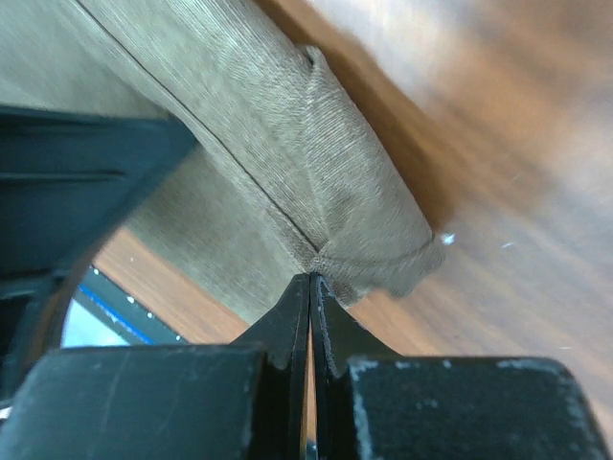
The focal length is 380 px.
Prompt: What's the range from the camera to the point at (248,123) (millimetres)?
Response: 151

Prompt: So how far away from us is the point at (326,289) in this picture (millimetres)?
Response: 124

Prompt: How far does the point at (82,19) lie from the point of view of this shot (millimetres)?
Response: 155

Prompt: In this picture, how far from the camera is the point at (102,334) (millimetres)?
Response: 466

Prompt: How far is the point at (366,188) from me, looking through this camera (millimetres)?
Response: 133

Prompt: I want to know how far the point at (290,350) is from the camera. Report lengths in millimetres.
Response: 76

Prompt: Please report the distance between the lens and the point at (364,216). Report lengths in millimetres.
Response: 138

